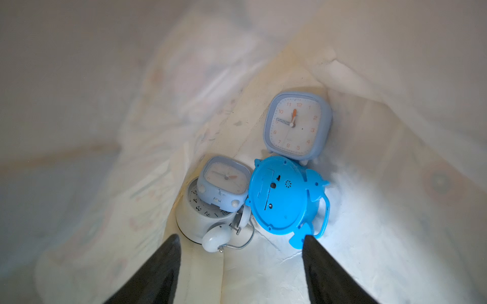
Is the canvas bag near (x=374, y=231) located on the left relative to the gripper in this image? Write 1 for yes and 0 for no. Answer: 0
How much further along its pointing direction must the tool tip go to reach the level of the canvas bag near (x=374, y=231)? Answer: 72mm
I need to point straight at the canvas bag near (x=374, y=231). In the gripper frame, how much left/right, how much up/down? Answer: right 150mm and down 77mm
